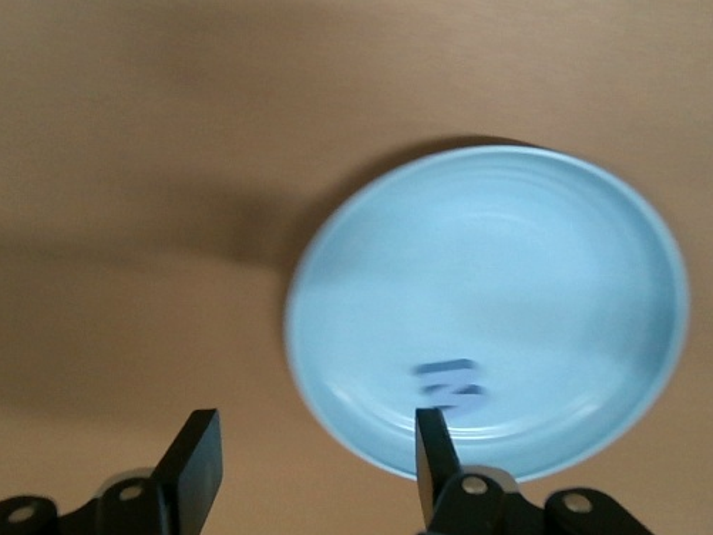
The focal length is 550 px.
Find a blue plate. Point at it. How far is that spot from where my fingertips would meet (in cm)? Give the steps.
Where the fingertips would meet: at (317, 430), depth ≈ 16.4 cm
Blue plate: at (497, 285), depth ≈ 28.8 cm
Forward = object depth - fingertip depth = 28.8 - 16.4 = 12.4 cm
Right of the fingertips ≈ 8.6 cm
Down from the fingertips ≈ -3.1 cm
Straight-line distance = sqrt(forward^2 + right^2 + down^2) = sqrt(12.4^2 + 8.6^2 + (-3.1)^2) = 15.4 cm
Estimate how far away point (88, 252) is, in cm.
28.9
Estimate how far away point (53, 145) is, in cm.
26.8
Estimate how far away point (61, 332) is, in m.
0.307
